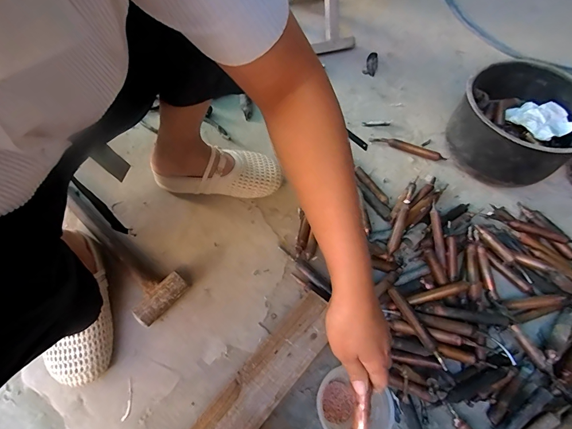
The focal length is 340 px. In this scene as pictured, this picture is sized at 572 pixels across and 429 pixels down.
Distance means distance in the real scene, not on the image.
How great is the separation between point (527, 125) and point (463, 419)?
1.762ft

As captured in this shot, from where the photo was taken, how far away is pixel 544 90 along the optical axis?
69.5cm

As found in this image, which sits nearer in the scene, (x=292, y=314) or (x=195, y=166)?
(x=292, y=314)

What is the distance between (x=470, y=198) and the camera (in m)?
0.681

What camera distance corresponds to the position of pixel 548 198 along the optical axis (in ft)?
2.252

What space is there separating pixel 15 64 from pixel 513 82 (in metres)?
0.854

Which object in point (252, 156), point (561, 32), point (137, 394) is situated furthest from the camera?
point (561, 32)

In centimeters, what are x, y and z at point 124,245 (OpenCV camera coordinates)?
(-29.2, 5.7, 59.2)

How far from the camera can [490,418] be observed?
51.3 cm

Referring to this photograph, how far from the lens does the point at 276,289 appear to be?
1.927ft

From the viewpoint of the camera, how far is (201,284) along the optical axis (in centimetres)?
57.5

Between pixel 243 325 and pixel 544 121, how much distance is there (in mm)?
675

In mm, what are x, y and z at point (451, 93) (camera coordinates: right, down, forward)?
(391, -288, 823)

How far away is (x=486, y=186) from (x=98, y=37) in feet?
2.370

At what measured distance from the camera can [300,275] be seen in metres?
0.598

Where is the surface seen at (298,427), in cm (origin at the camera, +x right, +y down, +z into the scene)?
(1.7, 31.2, 49.3)

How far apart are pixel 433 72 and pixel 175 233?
73.0 cm

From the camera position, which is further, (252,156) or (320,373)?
(252,156)

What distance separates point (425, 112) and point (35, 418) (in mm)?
944

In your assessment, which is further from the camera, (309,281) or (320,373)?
(309,281)

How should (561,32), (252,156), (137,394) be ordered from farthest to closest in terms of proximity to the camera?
(561,32)
(252,156)
(137,394)

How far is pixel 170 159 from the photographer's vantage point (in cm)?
59.5

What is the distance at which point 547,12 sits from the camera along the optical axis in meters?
0.972
